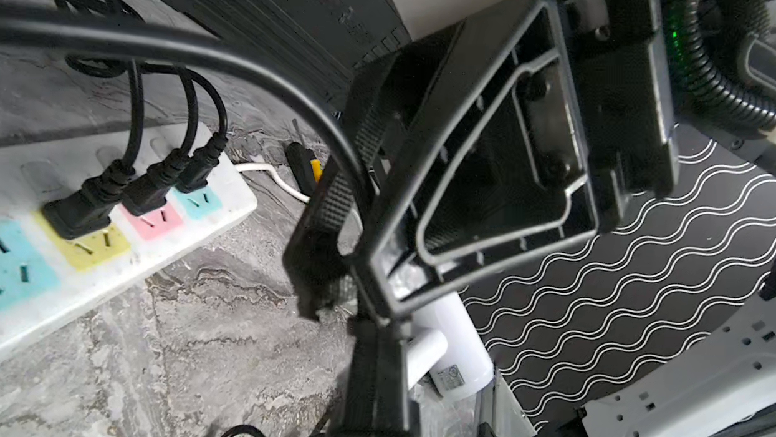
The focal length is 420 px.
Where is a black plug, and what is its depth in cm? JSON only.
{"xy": [80, 214], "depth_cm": 19.3}
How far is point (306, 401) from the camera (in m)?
0.319
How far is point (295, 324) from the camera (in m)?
0.351
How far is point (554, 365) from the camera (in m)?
0.742
